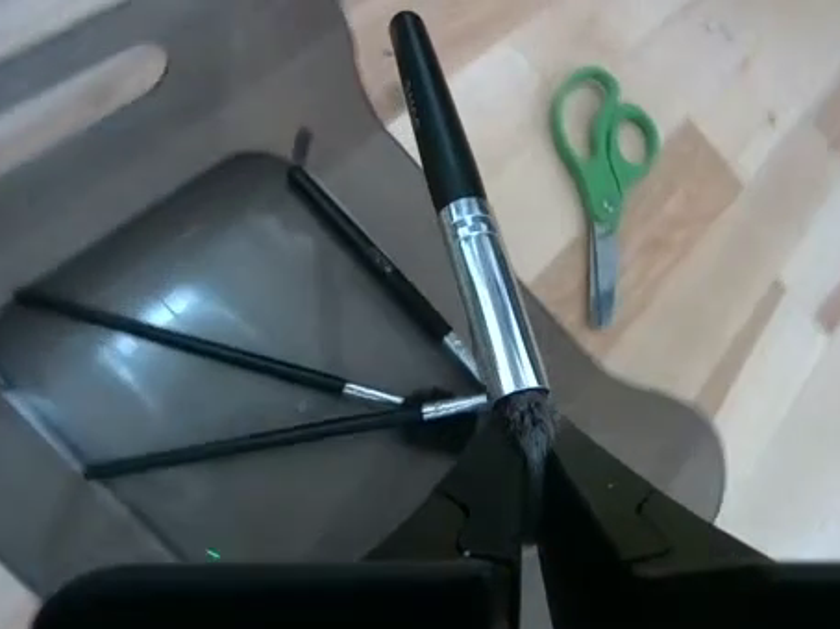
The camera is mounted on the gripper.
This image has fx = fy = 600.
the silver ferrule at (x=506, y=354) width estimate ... 0.010m
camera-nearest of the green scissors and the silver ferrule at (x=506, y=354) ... the silver ferrule
